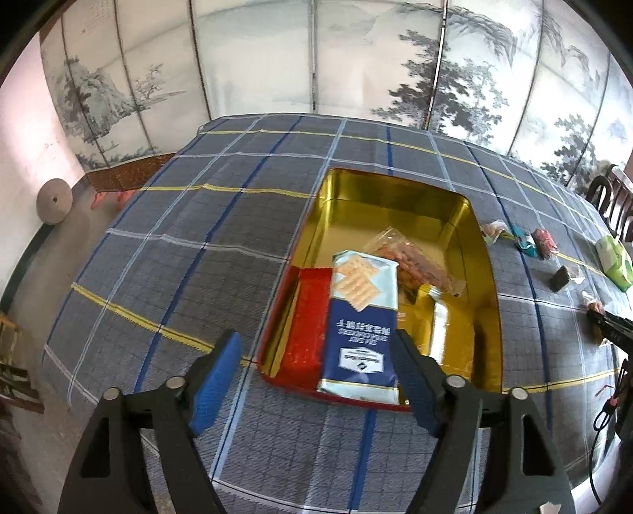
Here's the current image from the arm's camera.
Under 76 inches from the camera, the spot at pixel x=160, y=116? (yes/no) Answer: yes
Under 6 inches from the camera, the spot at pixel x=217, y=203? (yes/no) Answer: no
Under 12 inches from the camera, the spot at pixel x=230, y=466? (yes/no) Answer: yes
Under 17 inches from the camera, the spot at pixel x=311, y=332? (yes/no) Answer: yes
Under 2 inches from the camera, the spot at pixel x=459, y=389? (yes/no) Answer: no
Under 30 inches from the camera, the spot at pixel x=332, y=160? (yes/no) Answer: yes
